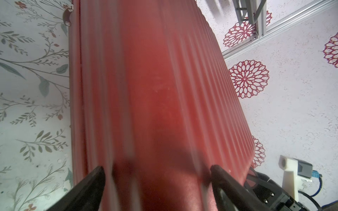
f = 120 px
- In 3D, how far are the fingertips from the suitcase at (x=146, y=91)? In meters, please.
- around 0.061 meters
